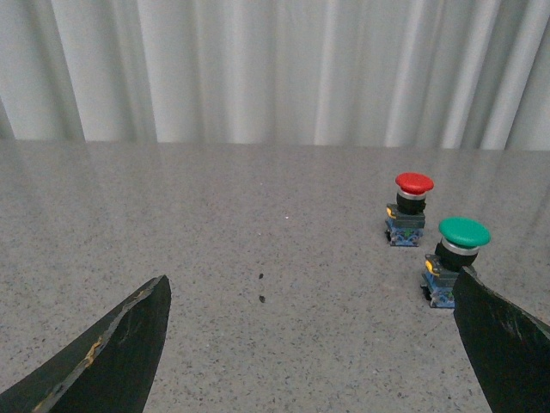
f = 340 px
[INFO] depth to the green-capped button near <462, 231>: 0.274 m.
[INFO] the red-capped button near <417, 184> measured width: 0.036 m.
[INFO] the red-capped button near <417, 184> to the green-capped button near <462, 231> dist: 0.088 m.
